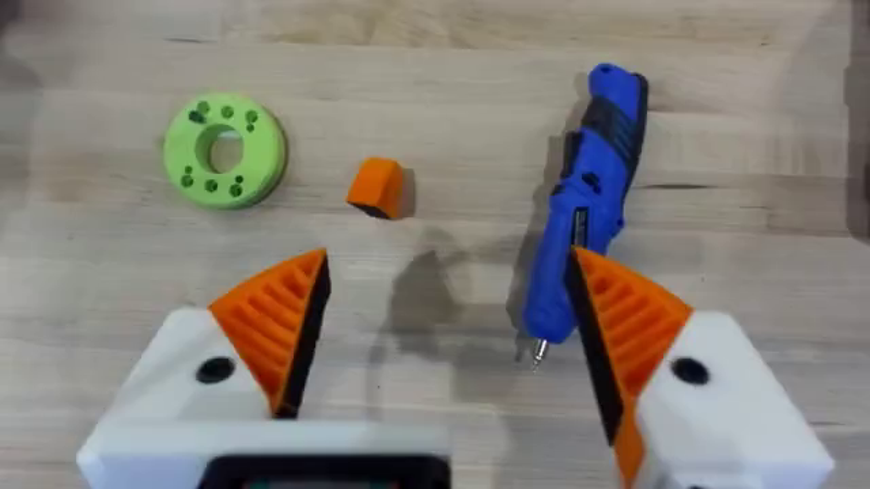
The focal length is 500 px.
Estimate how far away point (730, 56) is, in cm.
38.7
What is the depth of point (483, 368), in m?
0.38
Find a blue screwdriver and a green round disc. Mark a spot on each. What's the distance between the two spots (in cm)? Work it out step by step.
Blue screwdriver: at (596, 204), depth ≈ 34.2 cm
Green round disc: at (223, 150), depth ≈ 39.4 cm
Difference across the image ≈ 28.3 cm
Depth difference = 39.4 - 34.2 = 5.2 cm
Distance = √(difference across the image² + depth difference²) = √(28.3² + 5.2²) = 28.8 cm
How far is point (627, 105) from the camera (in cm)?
35.1
